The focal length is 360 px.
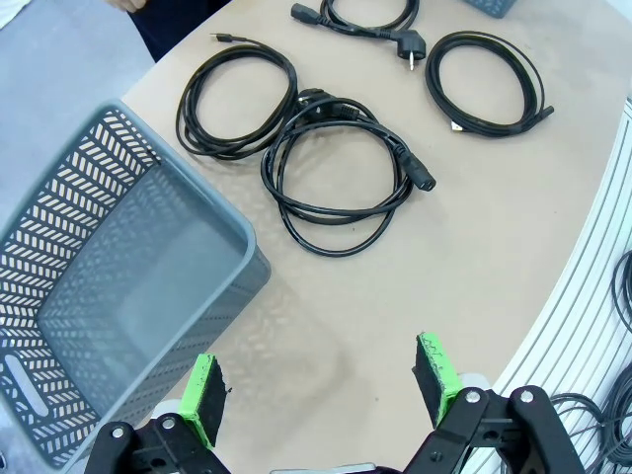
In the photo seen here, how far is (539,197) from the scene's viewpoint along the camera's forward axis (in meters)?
0.364

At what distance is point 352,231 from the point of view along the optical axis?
36.8cm

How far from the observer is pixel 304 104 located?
1.250 ft

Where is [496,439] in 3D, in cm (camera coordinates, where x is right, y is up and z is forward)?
(5.2, -5.7, 8.3)

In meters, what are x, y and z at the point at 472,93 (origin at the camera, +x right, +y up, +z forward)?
(0.199, 0.188, 0.396)

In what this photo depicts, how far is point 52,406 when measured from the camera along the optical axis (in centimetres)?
28.0

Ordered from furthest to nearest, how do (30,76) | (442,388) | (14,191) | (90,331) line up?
(30,76), (14,191), (90,331), (442,388)

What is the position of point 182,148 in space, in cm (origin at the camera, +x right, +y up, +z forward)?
(-16.1, 11.2, 40.1)

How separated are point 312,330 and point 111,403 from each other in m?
0.255

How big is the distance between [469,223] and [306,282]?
0.610ft

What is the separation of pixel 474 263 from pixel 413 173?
116 mm

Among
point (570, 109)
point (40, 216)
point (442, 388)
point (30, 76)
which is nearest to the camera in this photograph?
point (442, 388)

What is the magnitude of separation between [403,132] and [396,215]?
100mm

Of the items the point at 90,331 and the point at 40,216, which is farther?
the point at 90,331

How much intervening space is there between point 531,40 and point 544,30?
54 millimetres

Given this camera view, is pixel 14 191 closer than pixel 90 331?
No

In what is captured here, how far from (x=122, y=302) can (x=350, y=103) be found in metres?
0.338

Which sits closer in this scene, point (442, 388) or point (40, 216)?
point (442, 388)

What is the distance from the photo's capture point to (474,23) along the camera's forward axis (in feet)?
1.385

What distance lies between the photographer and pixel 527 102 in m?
0.383

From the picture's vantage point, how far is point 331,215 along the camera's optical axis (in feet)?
1.224

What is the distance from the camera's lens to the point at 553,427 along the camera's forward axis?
2.77 inches

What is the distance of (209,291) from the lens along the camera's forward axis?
1.184ft
